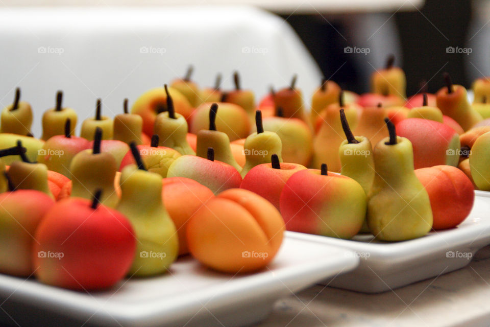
longest dimension the green pear near (147, 218) 4.4 cm
longest dimension the brown stem near (347, 128) 1.4 cm
open gripper how much for the brown stem near (347, 128)? 0.3 cm
narrower than 8 cm, the orange peach near (236, 232)? yes
Compute the norm of the vector from the green pear near (147, 218) to the orange peach near (236, 232). 3.0 cm
Width of the red apple near (83, 246) please. 3.1 cm
